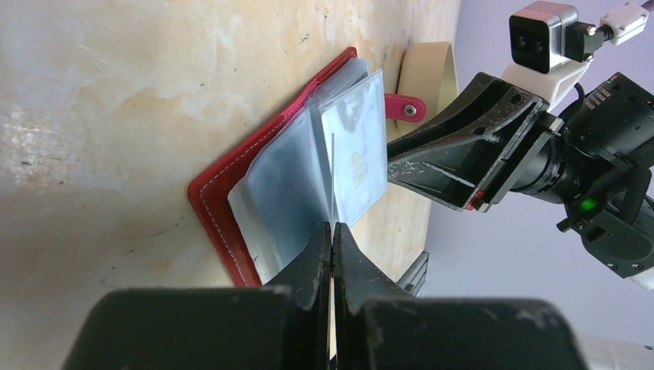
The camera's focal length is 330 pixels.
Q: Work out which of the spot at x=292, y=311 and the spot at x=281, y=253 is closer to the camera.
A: The spot at x=292, y=311
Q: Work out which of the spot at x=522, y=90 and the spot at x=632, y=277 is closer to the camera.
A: The spot at x=522, y=90
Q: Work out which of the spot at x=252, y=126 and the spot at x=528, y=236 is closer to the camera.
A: The spot at x=252, y=126
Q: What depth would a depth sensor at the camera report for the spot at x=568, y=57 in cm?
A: 23.9 cm
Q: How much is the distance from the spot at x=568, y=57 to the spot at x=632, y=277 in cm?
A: 21.7 cm
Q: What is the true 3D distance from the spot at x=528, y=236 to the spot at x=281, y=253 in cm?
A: 71.5 cm
